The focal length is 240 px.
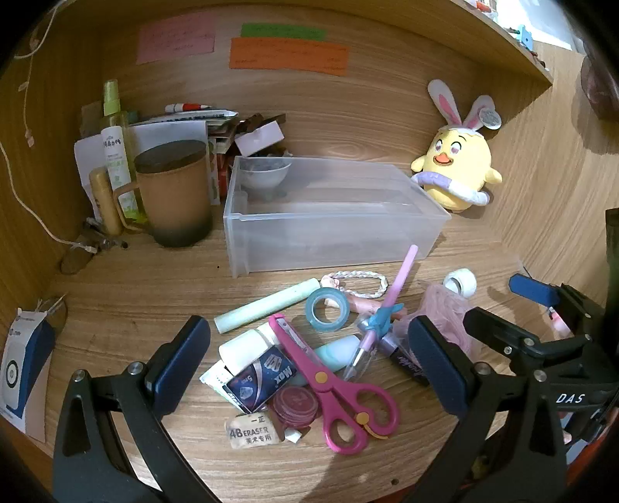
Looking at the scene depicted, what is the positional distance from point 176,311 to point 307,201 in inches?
10.22

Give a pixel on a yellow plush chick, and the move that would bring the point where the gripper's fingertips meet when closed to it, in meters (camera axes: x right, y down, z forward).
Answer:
(456, 170), offset (0.271, -0.183, 0.229)

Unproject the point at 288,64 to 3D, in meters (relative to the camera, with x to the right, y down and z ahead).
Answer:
(-0.035, -0.321, 0.318)

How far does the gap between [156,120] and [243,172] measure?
6.43 inches

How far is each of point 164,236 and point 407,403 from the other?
31.0 centimetres

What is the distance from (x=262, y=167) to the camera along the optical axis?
0.330 meters

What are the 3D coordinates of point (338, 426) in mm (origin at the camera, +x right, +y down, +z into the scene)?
(22, 131, 141)

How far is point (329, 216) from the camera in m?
0.220

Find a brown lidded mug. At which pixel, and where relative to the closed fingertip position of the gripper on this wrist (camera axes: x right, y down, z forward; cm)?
(173, 194), offset (-14.5, -9.5, 9.0)

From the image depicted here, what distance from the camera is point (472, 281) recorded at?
227 mm

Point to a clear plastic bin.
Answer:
(332, 232)

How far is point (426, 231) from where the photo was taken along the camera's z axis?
0.869ft

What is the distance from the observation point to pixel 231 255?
8.78 inches

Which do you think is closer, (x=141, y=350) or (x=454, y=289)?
(x=141, y=350)

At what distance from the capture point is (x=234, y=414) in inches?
5.52

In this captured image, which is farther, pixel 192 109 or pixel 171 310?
pixel 192 109

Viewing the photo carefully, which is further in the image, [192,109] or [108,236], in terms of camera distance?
[192,109]

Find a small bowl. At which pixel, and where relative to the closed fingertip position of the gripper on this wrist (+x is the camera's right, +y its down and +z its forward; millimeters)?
[264,174], offset (-66, -149, 208)

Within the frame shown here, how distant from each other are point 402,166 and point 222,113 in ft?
1.313

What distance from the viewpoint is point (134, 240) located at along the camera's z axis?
0.267m

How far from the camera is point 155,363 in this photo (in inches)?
2.50
